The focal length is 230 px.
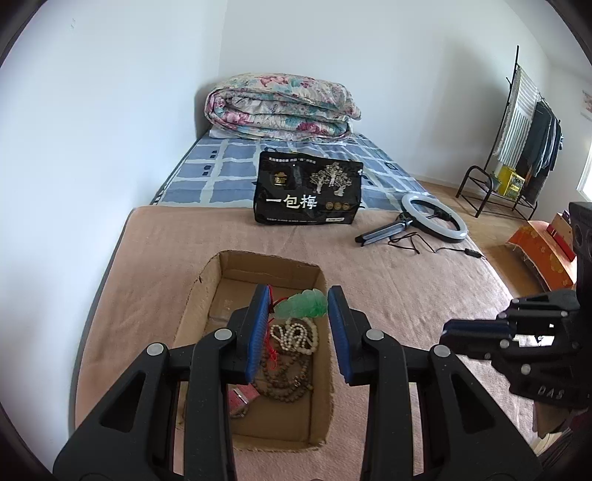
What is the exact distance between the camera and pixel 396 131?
155.0cm

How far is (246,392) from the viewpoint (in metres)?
0.189

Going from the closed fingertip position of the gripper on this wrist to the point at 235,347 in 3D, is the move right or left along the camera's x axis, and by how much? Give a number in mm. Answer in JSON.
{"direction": "left", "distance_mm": 23}

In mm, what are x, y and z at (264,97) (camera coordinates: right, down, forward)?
(-143, -599, 879)

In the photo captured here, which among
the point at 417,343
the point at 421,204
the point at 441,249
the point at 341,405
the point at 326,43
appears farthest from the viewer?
the point at 326,43

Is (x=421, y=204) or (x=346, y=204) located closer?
(x=346, y=204)

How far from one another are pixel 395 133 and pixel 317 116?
913mm

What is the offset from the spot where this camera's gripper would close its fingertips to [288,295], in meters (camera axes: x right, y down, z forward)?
(-0.013, 0.065, 0.228)

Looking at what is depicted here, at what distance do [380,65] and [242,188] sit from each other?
4.605 ft

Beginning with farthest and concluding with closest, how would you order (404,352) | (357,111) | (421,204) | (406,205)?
(357,111) → (421,204) → (406,205) → (404,352)

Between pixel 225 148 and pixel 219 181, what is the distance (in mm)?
308

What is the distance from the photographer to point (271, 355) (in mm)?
265

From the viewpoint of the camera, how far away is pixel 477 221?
146.1 cm

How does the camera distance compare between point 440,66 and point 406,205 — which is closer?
point 406,205

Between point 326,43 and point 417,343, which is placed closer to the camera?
point 417,343

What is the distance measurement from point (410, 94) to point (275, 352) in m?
1.857

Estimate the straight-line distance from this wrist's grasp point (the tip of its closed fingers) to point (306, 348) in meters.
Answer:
0.189

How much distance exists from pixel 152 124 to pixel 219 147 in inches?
16.47

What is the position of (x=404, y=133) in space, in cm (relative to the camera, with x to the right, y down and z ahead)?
(86.0, -79.8, 156.4)

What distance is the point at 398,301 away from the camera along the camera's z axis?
0.380 meters

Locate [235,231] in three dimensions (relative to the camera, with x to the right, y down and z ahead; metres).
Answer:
(-0.126, -0.004, 0.460)

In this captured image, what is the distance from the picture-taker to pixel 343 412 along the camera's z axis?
222 mm

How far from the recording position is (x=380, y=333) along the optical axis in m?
0.078

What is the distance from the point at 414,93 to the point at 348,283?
170.3 centimetres

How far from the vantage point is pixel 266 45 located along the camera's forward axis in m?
1.055

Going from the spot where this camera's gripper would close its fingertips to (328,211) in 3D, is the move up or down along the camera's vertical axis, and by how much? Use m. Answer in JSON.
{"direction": "up", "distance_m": 0.082}

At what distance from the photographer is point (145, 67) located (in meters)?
0.343
